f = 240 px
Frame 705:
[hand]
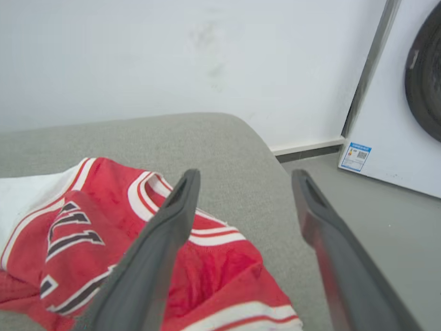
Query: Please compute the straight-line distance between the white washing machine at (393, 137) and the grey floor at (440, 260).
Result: The white washing machine at (393, 137) and the grey floor at (440, 260) sit about 38.6 centimeters from each other.
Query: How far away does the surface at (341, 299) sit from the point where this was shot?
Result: The surface at (341, 299) appears at a camera distance of 5.9 centimeters.
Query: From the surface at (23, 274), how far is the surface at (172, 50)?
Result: Straight-line distance, the surface at (23, 274) to the surface at (172, 50): 54.0 centimeters.
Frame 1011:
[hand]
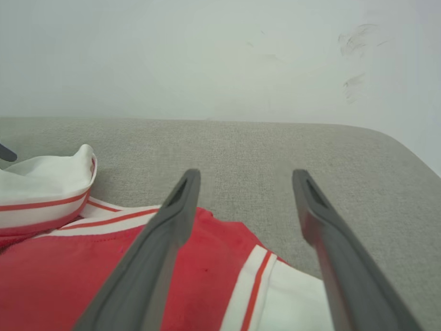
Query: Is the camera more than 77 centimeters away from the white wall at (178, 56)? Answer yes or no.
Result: no
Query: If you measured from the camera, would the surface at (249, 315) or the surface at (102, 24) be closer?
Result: Of the surface at (249, 315) and the surface at (102, 24), the lower depth value goes to the surface at (249, 315).
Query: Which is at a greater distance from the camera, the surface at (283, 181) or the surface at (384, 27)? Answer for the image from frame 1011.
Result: Seen from the camera, of the surface at (283, 181) and the surface at (384, 27) the further one is the surface at (384, 27).
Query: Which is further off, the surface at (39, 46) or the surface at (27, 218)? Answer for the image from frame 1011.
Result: When the surface at (39, 46) and the surface at (27, 218) are compared by camera distance, the farther is the surface at (39, 46).
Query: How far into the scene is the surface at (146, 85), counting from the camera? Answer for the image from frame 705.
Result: The estimated depth of the surface at (146, 85) from the camera is 61.5 centimeters.
